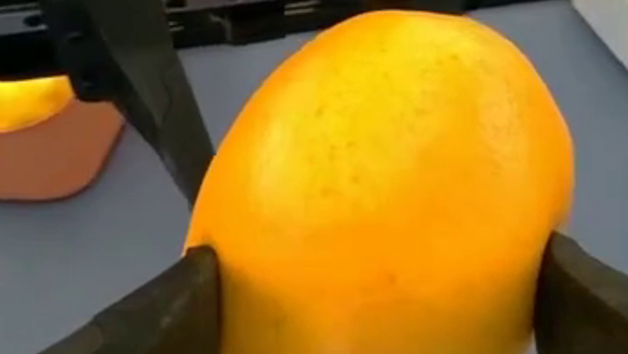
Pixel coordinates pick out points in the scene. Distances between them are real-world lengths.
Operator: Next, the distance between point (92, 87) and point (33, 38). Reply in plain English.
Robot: A string stretched from point (92, 87) to point (33, 38) would measure 0.8 inches.
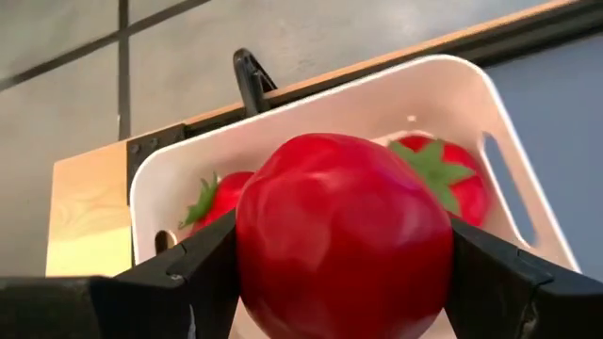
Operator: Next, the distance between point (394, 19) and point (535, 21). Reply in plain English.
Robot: A string stretched from point (394, 19) to point (535, 21) would measure 38.4 inches.
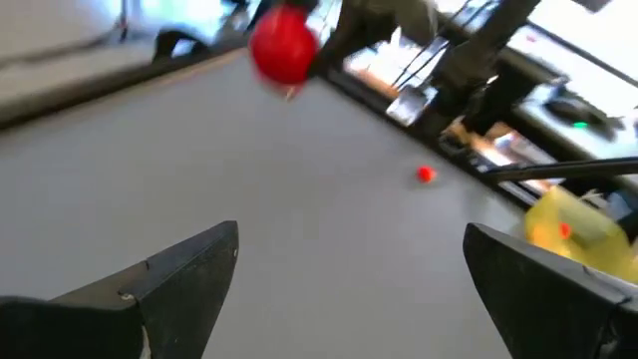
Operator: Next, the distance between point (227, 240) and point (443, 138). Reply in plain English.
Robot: A string stretched from point (227, 240) to point (443, 138) would measure 22.5 inches.
